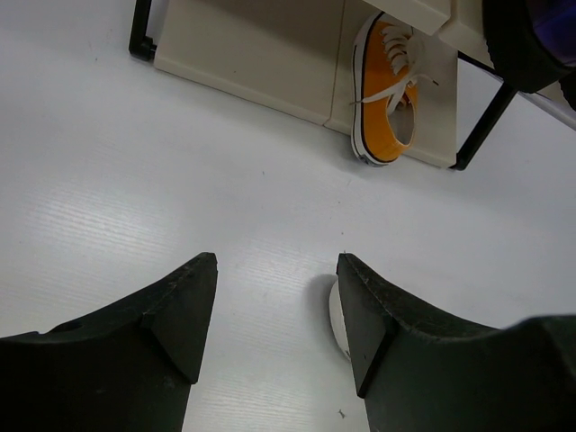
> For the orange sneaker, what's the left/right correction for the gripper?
right: 5.4 in
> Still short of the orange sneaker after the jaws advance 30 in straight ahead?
no
